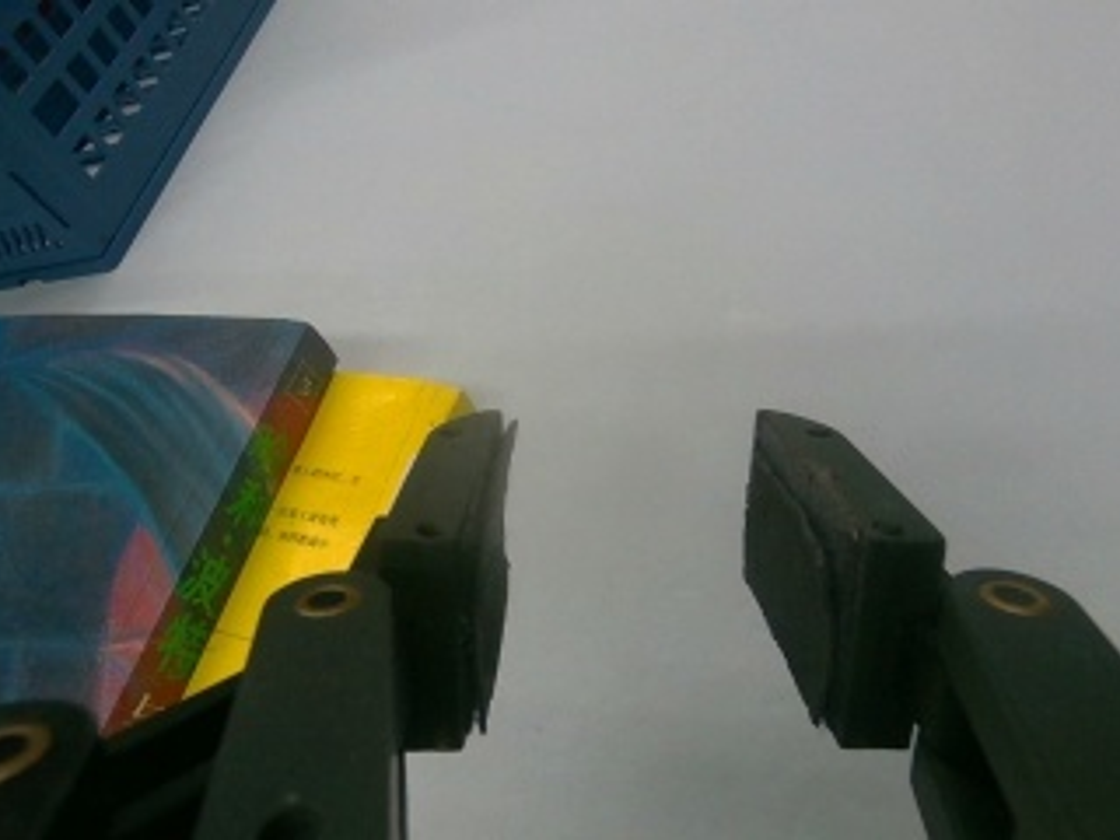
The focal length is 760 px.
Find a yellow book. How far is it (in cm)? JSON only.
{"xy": [383, 411], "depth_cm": 18.8}
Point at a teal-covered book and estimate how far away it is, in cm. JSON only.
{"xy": [57, 449], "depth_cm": 18.7}
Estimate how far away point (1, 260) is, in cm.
29.8
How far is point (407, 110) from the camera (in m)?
0.296
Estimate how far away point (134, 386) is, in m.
0.191
